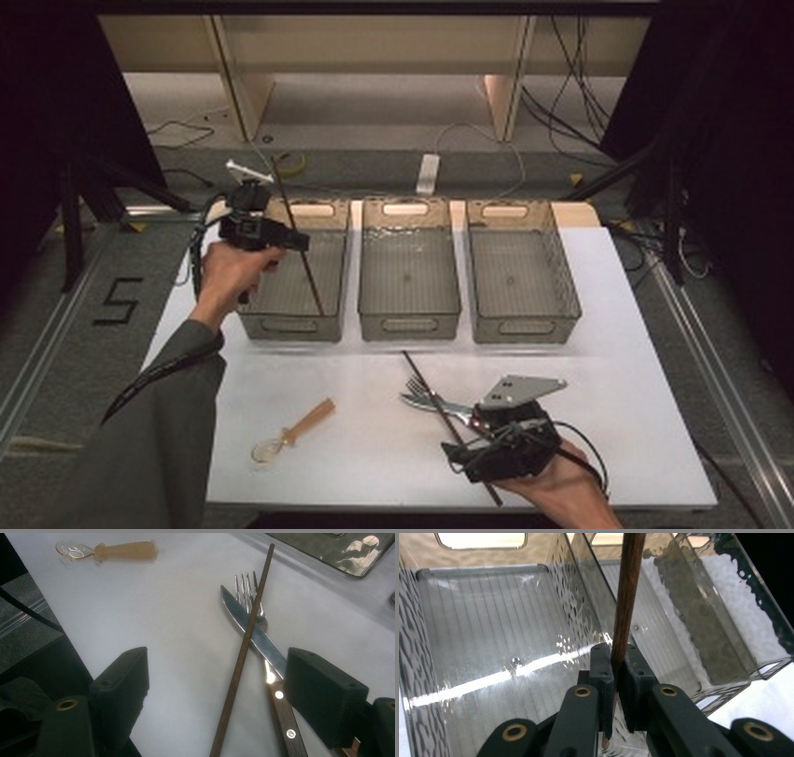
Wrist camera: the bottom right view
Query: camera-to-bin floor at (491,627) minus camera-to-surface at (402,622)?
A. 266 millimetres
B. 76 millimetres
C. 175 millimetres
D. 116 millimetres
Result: B
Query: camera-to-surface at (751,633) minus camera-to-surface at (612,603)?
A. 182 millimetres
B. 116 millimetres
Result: A
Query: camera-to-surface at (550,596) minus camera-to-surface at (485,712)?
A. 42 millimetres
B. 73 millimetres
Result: B
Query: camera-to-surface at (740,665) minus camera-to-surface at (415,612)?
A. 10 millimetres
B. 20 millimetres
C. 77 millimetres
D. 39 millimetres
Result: C
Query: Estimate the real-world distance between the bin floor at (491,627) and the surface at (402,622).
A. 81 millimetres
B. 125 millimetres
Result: A
